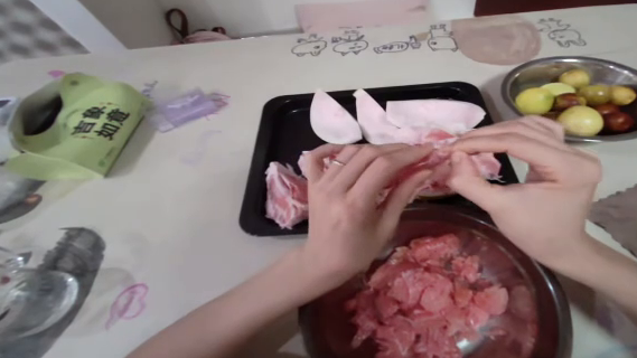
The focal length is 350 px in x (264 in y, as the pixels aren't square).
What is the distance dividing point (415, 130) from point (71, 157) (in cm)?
46.5

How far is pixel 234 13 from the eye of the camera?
1103mm

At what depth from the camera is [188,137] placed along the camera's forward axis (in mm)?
583

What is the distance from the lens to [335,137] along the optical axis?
48.6cm

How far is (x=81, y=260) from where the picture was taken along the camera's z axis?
0.509m

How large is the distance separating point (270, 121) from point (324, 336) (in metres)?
0.352

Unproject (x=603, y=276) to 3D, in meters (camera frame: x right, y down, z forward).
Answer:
(0.179, 0.081, 0.213)

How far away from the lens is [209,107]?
593mm

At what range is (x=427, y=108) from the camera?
0.460 meters

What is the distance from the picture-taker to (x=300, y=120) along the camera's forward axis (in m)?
0.525

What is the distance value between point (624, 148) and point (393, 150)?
38.6 cm

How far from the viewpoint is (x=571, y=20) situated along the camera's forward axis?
1.828 feet

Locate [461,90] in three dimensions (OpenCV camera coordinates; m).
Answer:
(0.209, -0.172, 0.470)

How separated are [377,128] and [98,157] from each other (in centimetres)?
40.0

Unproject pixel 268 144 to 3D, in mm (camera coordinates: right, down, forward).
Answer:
(-67, -67, 497)

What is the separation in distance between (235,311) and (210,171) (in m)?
0.277

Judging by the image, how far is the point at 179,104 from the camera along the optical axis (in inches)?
23.42
